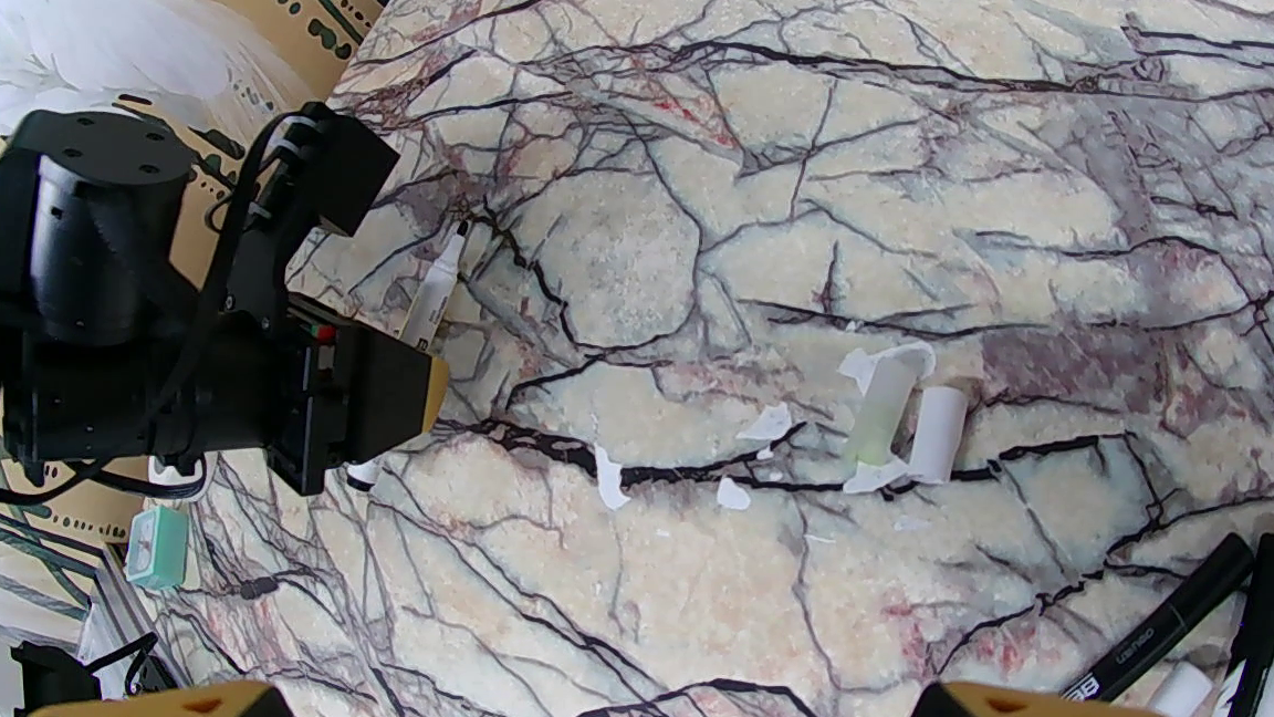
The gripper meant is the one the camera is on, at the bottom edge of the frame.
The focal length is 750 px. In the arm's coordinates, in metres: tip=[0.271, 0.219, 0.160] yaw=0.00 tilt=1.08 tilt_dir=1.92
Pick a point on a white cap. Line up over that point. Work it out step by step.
White cap: at (1181, 682)
Going straight down, the gripper lands at: (886, 667)
Error right in the picture ≈ 0.100 m
Error up in the picture ≈ -0.027 m
Picture right, in the arm's axes = (cos(yaw), sin(yaw)) = (cos(0.00), sin(0.00)) = (1.000, 0.000)
Picture up, in the arm's axes = (-sin(yaw), cos(yaw)) = (0.000, 1.000)
Move = error right * picture right + error up * picture up = 0.100 * (1.000, 0.000) + (-0.027) * (0.000, 1.000) = (0.100, -0.027) m
Goal = tip + move = (0.271, 0.219) + (0.100, -0.027) = (0.371, 0.192) m
Distance to move = sqrt(0.100^2 + (-0.027)^2) = 0.104 m
Lined up before the move (within 0.02 m)? 0.104 >= 0.02, so no
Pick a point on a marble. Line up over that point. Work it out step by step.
Marble: at (1034, 103)
Going straight down, the gripper lands at: (886, 667)
Error right in the picture ≈ 0.102 m
Error up in the picture ≈ 0.202 m
Picture right, in the arm's axes = (cos(yaw), sin(yaw)) = (cos(0.00), sin(0.00)) = (1.000, 0.000)
Picture up, in the arm's axes = (-sin(yaw), cos(yaw)) = (0.000, 1.000)
Move = error right * picture right + error up * picture up = 0.102 * (1.000, 0.000) + 0.202 * (0.000, 1.000) = (0.102, 0.202) m
Goal = tip + move = (0.271, 0.219) + (0.102, 0.202) = (0.373, 0.421) m
Distance to move = sqrt(0.102^2 + 0.202^2) = 0.226 m
Lined up before the move (within 0.02 m)? 0.226 >= 0.02, so no
